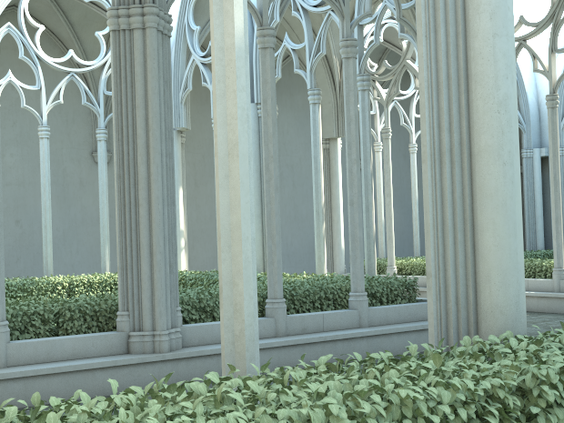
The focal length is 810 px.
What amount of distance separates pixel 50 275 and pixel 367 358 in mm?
13856

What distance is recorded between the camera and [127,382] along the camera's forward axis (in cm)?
814

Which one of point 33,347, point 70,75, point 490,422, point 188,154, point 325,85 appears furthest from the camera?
point 188,154

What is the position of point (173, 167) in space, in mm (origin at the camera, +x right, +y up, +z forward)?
(-1212, 486, 8952)

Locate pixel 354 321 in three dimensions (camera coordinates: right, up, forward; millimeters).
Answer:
(913, -1395, 10240)

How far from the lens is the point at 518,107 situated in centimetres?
2574

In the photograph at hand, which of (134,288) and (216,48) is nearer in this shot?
(216,48)

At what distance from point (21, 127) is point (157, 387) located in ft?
61.1

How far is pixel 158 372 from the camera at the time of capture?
27.4ft

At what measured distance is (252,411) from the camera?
9.33 feet

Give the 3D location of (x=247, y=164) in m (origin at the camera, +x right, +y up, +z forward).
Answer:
(-0.17, 0.23, 3.98)

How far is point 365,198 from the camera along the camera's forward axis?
1271 cm

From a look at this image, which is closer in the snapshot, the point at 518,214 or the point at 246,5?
the point at 246,5

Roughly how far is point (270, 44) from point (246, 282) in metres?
6.23

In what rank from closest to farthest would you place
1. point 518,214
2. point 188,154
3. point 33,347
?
point 518,214 → point 33,347 → point 188,154

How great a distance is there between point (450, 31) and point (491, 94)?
0.45m

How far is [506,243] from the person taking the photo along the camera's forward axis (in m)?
4.66

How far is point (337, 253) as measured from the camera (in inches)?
813

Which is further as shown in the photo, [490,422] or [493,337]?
[493,337]

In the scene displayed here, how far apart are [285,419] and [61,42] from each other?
20.1 meters

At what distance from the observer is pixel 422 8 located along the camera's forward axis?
15.8 ft

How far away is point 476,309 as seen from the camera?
4.75 meters

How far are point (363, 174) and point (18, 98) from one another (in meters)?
11.5
